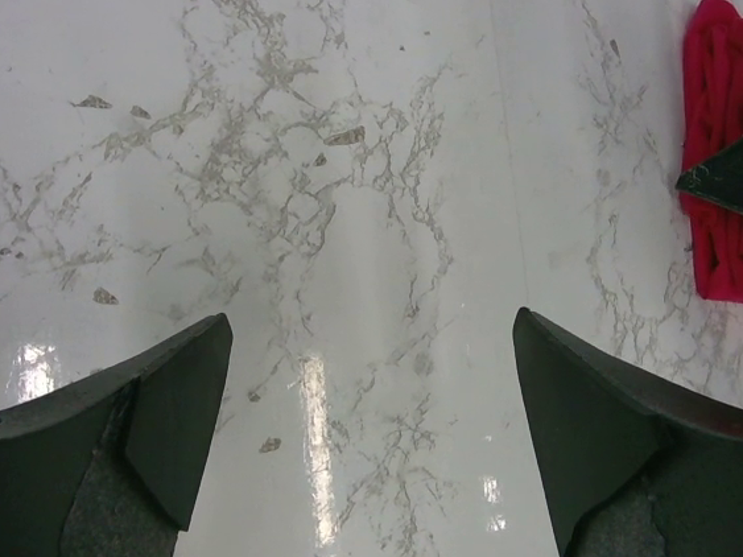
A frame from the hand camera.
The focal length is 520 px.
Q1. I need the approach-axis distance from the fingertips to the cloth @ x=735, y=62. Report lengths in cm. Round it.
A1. 28 centimeters

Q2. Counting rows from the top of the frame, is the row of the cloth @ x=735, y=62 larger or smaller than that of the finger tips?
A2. smaller

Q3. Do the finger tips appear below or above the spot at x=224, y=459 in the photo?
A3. above

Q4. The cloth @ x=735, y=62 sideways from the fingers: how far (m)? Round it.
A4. right by 0.27 meters

